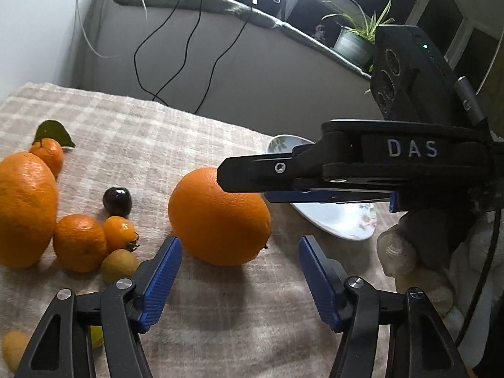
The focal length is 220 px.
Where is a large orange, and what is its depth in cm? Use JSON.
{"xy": [219, 217], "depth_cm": 12.9}
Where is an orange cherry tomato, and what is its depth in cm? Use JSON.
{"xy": [120, 232], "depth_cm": 13.2}
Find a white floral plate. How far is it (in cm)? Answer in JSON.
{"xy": [339, 221], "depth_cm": 25.7}
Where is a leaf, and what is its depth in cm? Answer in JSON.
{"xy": [54, 133], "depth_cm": 14.7}
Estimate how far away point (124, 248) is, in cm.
13.0
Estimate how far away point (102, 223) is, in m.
0.146
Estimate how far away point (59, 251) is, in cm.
9.6
